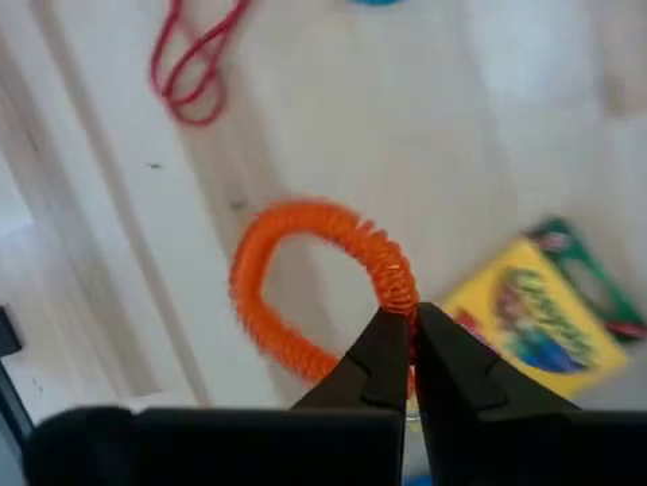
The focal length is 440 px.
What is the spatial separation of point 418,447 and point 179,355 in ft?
0.422

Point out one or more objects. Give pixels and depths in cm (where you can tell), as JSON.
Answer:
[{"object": "orange coiled band", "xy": [301, 289]}, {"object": "crayon box", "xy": [542, 317], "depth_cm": 18.0}]

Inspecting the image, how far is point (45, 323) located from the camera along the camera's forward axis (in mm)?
240

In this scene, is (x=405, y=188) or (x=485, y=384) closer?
(x=485, y=384)

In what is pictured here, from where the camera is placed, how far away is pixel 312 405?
0.059 m

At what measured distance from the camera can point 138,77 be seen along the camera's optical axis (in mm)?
203

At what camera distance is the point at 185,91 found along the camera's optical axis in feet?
0.656

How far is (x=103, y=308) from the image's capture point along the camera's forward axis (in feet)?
0.761

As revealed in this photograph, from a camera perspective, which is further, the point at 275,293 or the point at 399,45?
the point at 275,293

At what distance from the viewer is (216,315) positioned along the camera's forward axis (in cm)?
22.1

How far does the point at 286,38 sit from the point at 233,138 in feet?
0.158

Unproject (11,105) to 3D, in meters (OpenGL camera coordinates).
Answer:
(-0.143, 0.063, -0.217)

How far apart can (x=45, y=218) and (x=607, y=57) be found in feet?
0.865

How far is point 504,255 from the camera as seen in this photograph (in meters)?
0.179

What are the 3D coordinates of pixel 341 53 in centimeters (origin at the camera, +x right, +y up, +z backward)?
(0.8, 7.9, -18.4)

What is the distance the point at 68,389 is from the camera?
24.6 centimetres

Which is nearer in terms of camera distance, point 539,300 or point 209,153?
point 539,300

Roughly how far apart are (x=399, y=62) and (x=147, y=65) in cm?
11.1
